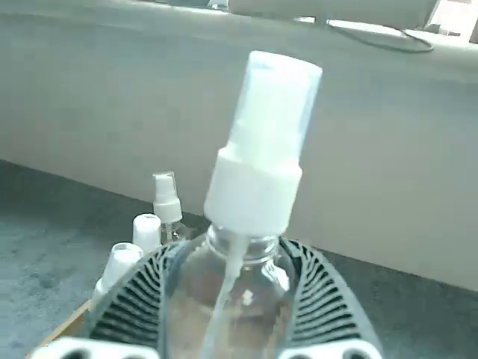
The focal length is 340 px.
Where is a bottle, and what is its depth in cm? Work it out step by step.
Pixel: (166, 205)
Edges: (154, 210), (180, 204)
Span in pixels = sqrt((180 - 154)**2 + (210 - 204)**2) = 27 px
True span ~ 2.1 cm
Distance from the camera = focal length * true span / span in pixels = 340 * 2.1 / 27 = 26.4 cm
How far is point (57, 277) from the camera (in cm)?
35.0
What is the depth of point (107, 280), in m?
0.186
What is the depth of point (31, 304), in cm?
31.7
